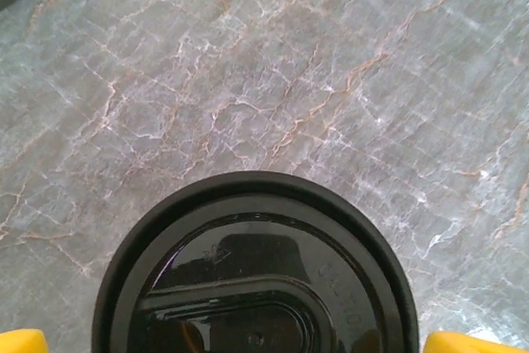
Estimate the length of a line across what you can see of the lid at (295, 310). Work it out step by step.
Actual size ≈ 8.6 cm
Edge pixels: (95, 310), (414, 310)
Size in pixels = 414 - 95 = 319 px
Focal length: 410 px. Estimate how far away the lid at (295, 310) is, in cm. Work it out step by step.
Distance = focal length × actual size / size in pixels = 410 × 8.6 / 319 = 11.1 cm
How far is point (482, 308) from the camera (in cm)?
19.8
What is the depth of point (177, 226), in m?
0.110
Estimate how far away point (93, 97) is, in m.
0.224
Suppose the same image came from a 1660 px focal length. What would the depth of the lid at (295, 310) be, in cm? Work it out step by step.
Distance = focal length × actual size / size in pixels = 1660 × 8.6 / 319 = 44.8 cm
